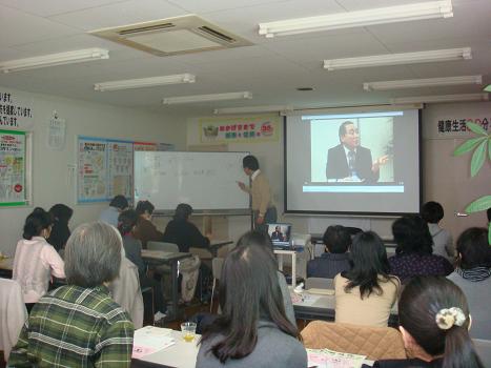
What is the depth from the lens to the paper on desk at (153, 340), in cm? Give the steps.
Opposite edges: (132, 351), (174, 338)
Real size parallel to the image plane ≈ 22.4 cm
Size in pixels = √((174 − 132)² + (351 − 338)²) = 44 px
Focal length ≈ 520 px
Distance = focal length × real size / size in pixels = 520 × 22.4 / 44 = 264.7 cm
